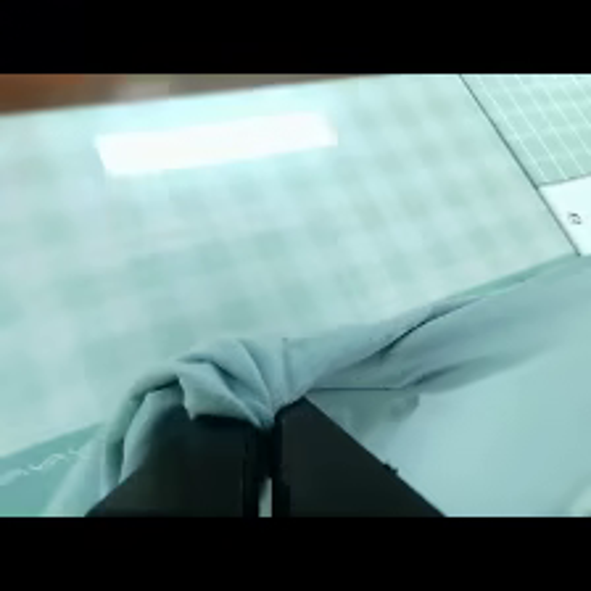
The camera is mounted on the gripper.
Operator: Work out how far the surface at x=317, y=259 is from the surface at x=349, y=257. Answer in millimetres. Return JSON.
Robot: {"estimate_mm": 45}
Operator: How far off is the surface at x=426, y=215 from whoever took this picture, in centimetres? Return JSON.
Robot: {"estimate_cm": 85.6}
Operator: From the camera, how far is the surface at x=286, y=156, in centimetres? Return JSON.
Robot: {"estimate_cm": 81.4}
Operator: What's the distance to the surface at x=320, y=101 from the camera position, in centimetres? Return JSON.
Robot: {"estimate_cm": 88.3}
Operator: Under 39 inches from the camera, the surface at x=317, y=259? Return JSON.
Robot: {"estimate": true}
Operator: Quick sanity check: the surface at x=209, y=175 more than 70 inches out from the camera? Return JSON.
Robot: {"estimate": false}
